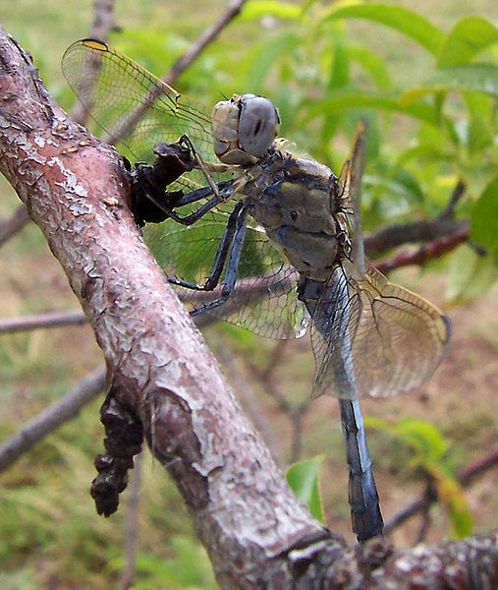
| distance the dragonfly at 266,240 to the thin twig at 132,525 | 5.2 centimetres |
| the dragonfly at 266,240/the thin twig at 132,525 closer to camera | The dragonfly |
